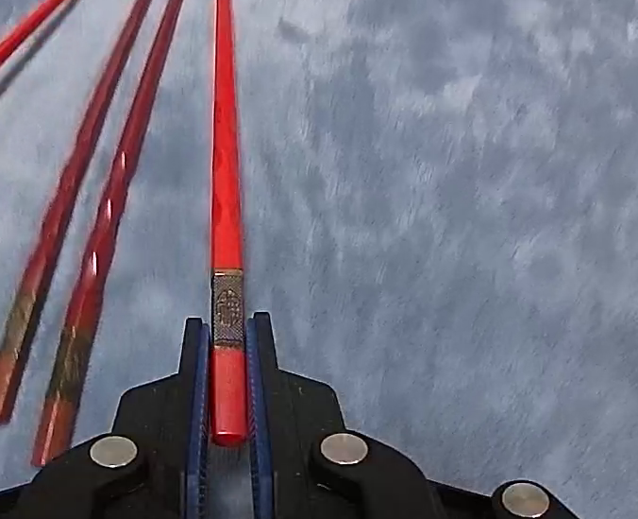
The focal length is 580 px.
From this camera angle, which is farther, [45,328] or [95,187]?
[95,187]

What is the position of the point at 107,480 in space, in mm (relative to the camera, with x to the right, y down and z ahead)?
(-26, 29, 67)

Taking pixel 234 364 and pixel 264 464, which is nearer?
pixel 264 464

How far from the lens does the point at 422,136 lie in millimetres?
187

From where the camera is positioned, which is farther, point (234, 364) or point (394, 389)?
point (394, 389)

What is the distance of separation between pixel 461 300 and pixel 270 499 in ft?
0.332

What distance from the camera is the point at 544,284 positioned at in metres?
0.161

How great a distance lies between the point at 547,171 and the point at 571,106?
0.108 feet

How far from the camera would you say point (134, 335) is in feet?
0.510

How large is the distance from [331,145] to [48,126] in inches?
4.03

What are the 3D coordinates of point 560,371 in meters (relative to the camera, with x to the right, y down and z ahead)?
(0.066, 0.031, 0.149)

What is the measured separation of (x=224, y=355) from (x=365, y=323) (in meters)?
0.050

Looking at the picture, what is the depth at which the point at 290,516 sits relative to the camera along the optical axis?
0.069m

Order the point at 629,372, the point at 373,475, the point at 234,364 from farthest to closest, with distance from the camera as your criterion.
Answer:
1. the point at 629,372
2. the point at 234,364
3. the point at 373,475

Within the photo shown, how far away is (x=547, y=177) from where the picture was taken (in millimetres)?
178

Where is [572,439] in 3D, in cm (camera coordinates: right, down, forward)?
(6.8, 4.8, 14.0)

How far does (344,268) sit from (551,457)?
0.256ft

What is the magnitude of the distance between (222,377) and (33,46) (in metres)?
0.177

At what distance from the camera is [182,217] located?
17.3 centimetres

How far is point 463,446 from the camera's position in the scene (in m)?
0.141

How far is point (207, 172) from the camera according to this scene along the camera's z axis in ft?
0.594

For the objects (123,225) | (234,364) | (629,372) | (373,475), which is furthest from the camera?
(123,225)

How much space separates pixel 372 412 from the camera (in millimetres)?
146
